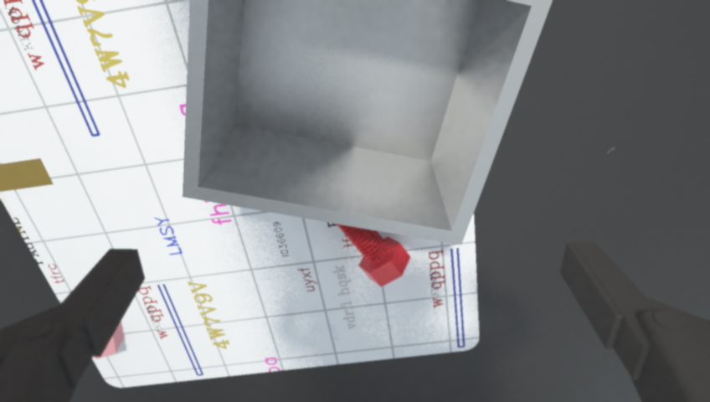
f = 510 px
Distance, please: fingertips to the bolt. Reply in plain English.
Distance is 232mm.
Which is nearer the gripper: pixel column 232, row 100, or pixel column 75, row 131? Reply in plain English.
Pixel column 232, row 100 is the closer one.
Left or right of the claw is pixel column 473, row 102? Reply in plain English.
That's right.
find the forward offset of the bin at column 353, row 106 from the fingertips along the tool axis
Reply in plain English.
Roughly 210mm ahead of the tips.
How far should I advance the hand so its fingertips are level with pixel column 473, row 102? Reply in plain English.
158mm from the fingertips.
